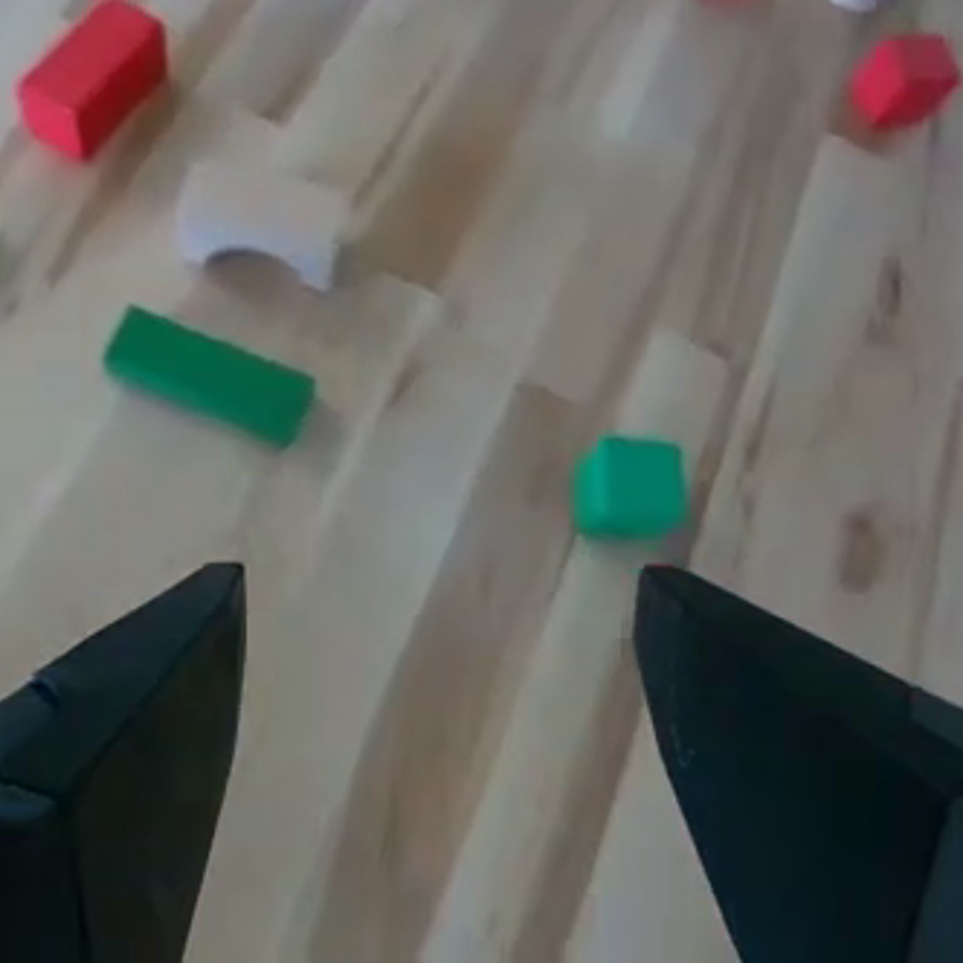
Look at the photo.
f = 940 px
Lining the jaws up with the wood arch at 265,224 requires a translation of 2.0 in left and 0.6 in up.
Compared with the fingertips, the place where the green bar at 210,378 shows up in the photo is higher.
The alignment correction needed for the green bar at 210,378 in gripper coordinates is 2.8 in left and 1.5 in down.
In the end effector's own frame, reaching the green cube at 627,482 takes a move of 3.2 in right, 2.8 in down and 8.6 in forward.
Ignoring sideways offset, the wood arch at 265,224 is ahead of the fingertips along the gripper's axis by 10.5 in.
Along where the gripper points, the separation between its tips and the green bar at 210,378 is 9.4 in.
